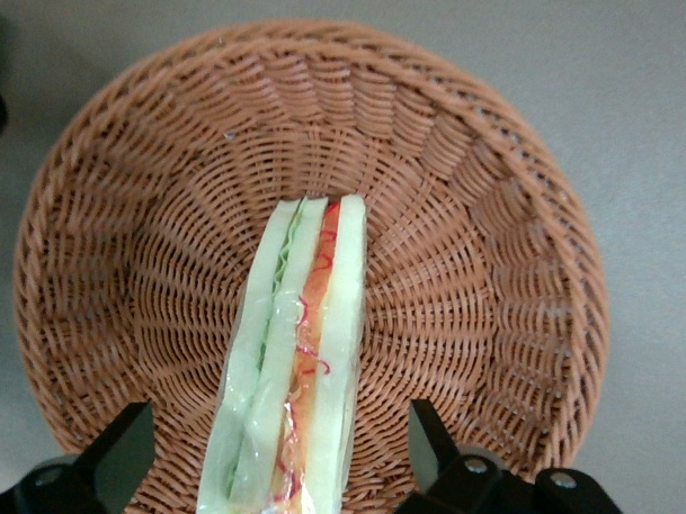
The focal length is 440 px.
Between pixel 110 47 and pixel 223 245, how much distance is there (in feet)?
0.433

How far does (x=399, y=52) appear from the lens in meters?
0.180

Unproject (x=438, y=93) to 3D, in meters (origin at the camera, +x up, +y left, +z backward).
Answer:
(0.066, -0.039, -0.178)

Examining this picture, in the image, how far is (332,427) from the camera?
16.0 cm

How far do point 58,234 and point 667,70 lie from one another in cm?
31.9

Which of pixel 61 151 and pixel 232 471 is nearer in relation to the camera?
pixel 232 471

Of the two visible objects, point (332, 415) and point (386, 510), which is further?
point (386, 510)

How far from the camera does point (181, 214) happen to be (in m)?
0.248

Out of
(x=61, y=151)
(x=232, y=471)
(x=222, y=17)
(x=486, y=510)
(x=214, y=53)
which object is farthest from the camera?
(x=222, y=17)

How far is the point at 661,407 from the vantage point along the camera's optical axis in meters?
0.247

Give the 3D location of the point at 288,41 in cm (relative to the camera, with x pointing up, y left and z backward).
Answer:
(9.0, 2.3, -18.3)

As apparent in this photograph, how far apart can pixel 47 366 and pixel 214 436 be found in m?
0.136

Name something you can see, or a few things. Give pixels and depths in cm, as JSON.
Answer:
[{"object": "round wicker basket", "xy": [472, 248], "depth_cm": 22.9}, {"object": "sandwich", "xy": [287, 372], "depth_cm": 16.5}]

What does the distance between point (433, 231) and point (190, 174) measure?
13.7 centimetres

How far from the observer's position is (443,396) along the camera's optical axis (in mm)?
247

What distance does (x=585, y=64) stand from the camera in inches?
8.72

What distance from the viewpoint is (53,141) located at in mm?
265

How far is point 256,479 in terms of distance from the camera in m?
0.149
